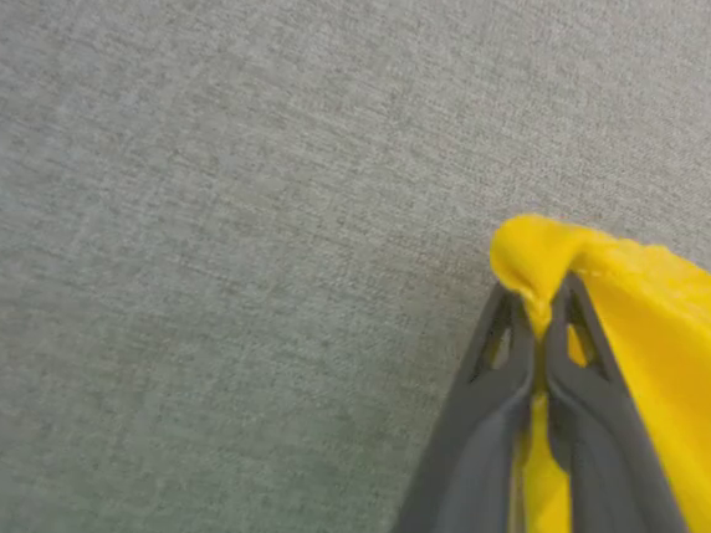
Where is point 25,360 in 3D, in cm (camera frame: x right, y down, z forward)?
(-5.7, 1.6, 12.4)

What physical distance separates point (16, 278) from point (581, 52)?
14.3 cm

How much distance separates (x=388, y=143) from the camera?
14.4cm

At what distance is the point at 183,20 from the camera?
5.57 inches

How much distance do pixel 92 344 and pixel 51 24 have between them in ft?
0.21

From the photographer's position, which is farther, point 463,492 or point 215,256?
point 215,256

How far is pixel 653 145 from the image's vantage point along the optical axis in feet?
0.53

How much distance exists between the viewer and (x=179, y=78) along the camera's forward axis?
0.14 m

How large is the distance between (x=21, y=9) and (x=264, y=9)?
4.6 centimetres

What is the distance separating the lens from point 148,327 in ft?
0.42

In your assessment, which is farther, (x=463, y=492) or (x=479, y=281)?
(x=479, y=281)

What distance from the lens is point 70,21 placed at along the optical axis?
0.449 feet

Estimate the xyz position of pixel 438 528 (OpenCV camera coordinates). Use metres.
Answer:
(0.008, 0.027, 0.062)

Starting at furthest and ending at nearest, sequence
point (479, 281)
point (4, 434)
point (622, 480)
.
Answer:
point (479, 281) > point (4, 434) > point (622, 480)

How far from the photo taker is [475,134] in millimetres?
149

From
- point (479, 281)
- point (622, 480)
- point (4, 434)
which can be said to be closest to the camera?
point (622, 480)

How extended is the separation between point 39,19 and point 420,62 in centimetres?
7.9

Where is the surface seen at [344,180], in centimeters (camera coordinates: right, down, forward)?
(-0.2, -1.9, 14.0)

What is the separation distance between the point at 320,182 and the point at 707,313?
100mm

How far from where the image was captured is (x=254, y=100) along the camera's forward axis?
0.14 metres

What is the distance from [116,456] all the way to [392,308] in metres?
0.06

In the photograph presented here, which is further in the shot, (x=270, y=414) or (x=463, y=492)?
(x=270, y=414)

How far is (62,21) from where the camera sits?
0.448 ft
